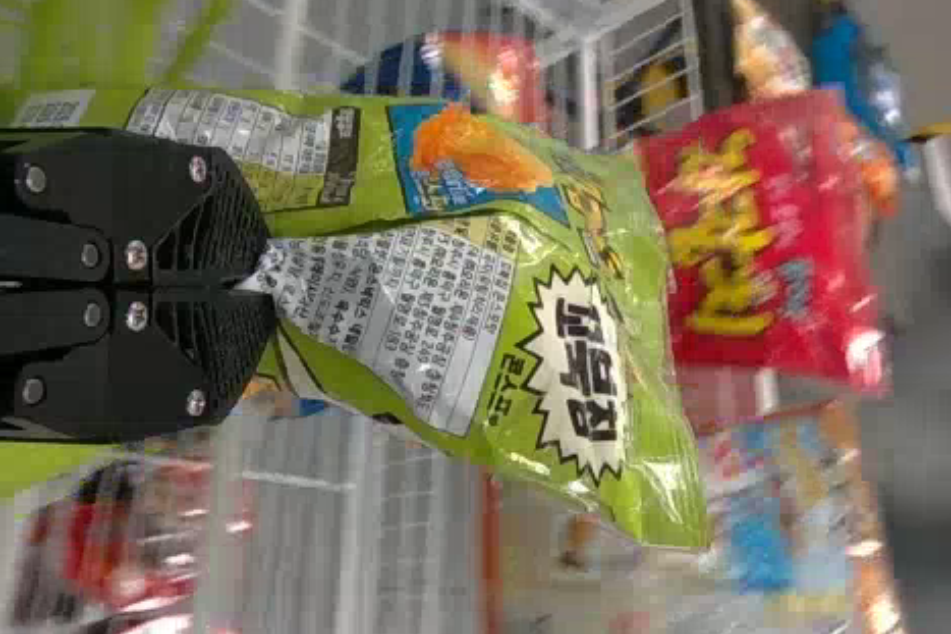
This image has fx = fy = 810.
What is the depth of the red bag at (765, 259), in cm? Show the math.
True span ≈ 15.4 cm
Edge pixels: (738, 106), (786, 371)
Span in the image = √((786 − 738)² + (371 − 106)²) = 269 px
Distance = focal length × true span ÷ span in the image = 810 × 15.4 ÷ 269 = 46.4 cm
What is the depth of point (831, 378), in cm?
41.4
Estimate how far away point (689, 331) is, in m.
0.432
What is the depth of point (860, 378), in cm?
41.4
